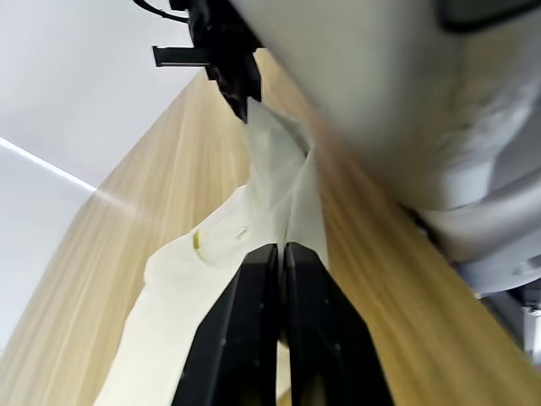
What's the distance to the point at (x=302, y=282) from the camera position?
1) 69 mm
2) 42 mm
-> 1
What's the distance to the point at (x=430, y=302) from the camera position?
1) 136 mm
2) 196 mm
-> 1
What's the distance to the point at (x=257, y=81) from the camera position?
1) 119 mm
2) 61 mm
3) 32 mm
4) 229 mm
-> 4
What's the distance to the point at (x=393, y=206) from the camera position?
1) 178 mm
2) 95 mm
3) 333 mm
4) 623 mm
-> 1
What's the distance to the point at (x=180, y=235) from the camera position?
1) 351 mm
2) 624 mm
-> 1
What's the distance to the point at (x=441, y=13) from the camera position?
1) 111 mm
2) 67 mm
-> 2
